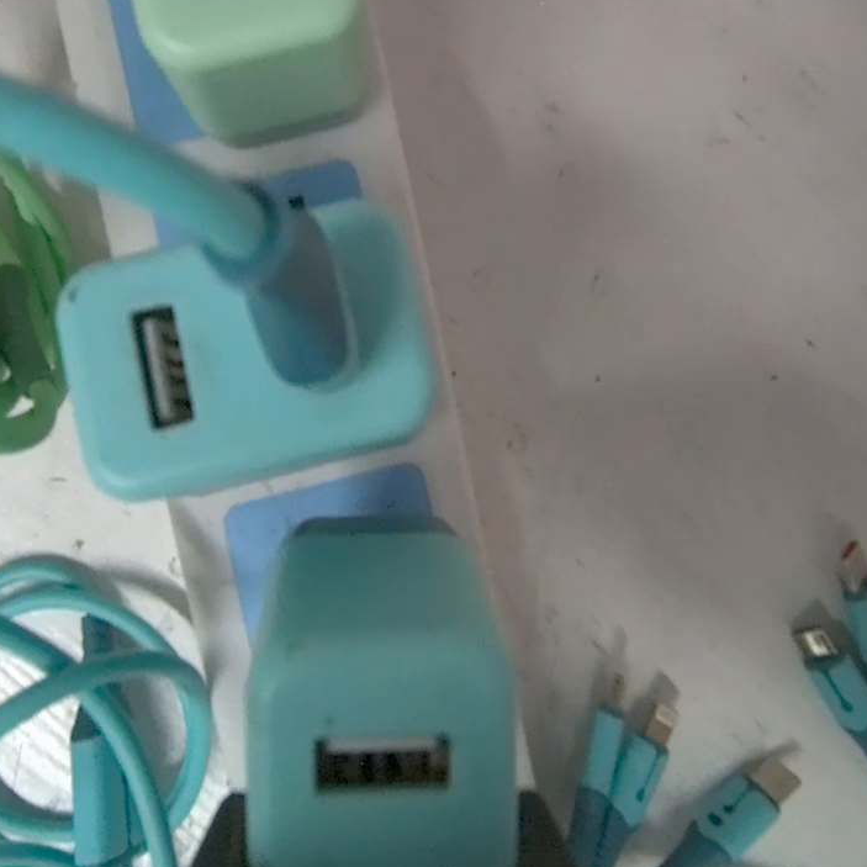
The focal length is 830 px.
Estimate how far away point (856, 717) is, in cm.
16.9
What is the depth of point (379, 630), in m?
0.078
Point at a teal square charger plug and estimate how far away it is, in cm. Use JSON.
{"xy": [376, 656], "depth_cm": 7.6}
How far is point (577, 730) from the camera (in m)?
0.170
